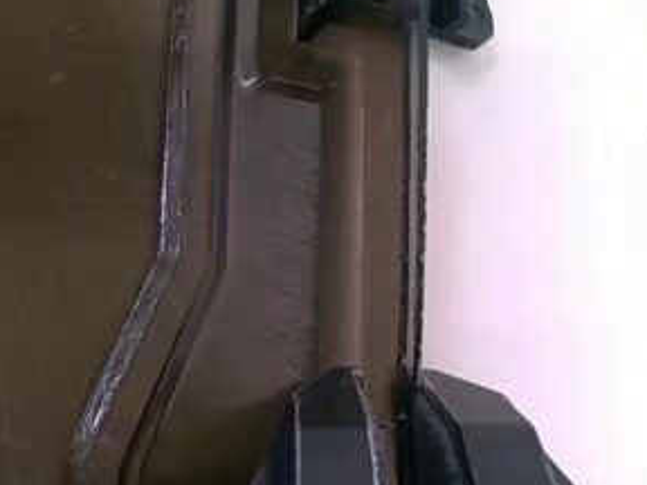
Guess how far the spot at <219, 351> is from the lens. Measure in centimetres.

Approximately 9.5 centimetres.

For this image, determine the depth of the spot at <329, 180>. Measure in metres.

Approximately 0.107 metres.

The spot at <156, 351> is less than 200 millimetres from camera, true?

Yes.

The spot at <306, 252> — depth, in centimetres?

Approximately 10.3 centimetres.

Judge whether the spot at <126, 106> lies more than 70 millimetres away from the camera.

Yes.

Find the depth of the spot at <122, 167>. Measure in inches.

Approximately 3.9 inches.

